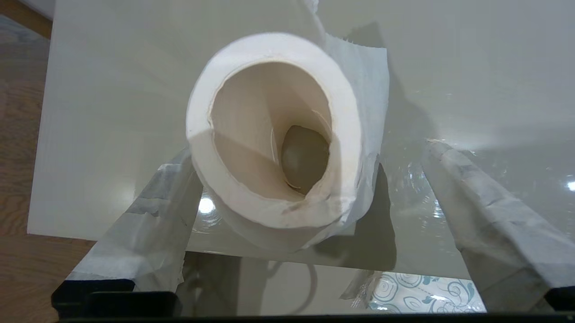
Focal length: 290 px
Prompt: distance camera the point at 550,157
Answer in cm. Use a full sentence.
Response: Looking through the camera, the point at 550,157 is about 16.6 cm away.

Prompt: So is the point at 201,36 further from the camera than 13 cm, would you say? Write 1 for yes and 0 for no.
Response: 1

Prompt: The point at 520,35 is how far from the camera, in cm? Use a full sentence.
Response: The camera is separated from the point at 520,35 by 17.4 cm.

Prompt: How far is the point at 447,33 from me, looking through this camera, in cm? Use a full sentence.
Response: The point at 447,33 sits 18.2 cm from the camera.

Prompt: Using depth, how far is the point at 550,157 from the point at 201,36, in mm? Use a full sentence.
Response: The point at 550,157 and the point at 201,36 are 236 mm apart.

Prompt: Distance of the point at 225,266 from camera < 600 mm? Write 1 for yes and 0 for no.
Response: 1

